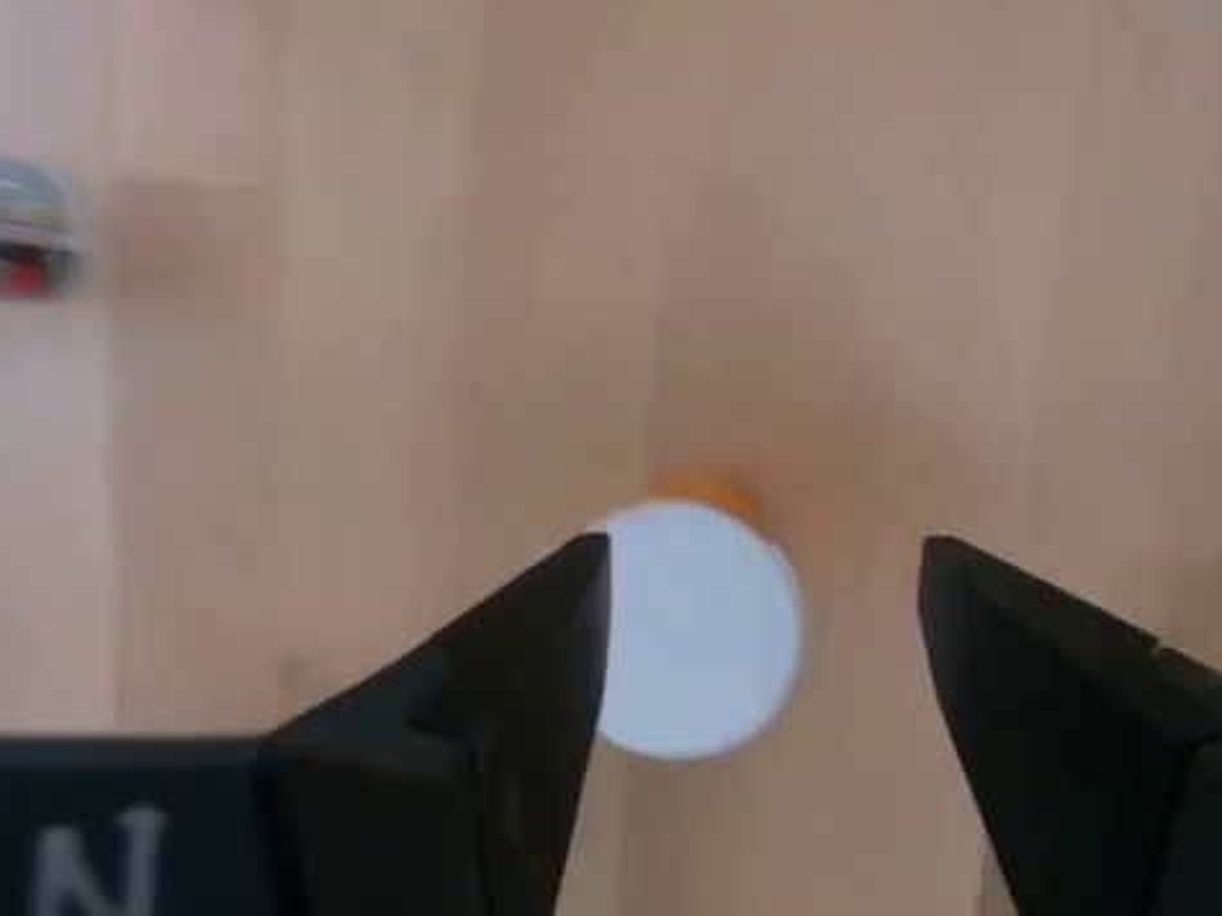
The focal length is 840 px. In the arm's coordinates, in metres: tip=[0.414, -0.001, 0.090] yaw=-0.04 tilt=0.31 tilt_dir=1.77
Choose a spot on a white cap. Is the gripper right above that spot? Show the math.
White cap: at (688, 631)
Where the gripper would land: (770, 549)
Gap right in the picture: about -0.014 m
Gap up in the picture: about -0.015 m
Picture right, in the arm's axes = (cos(yaw), sin(yaw)) = (cos(-0.04), sin(-0.04)) = (0.999, -0.040)
Picture up, in the arm's axes = (-sin(yaw), cos(yaw)) = (0.040, 0.999)
Move = gap right * picture right + gap up * picture up = -0.014 * (0.999, -0.040) + (-0.015) * (0.040, 0.999) = (-0.015, -0.014) m
Target = tip + move = (0.414, -0.001) + (-0.015, -0.014) = (0.399, -0.015) m
Distance to move = sqrt((-0.015)^2 + (-0.014)^2) = 0.021 m
Lined up (within 0.02 m)? 0.021 >= 0.02, so no
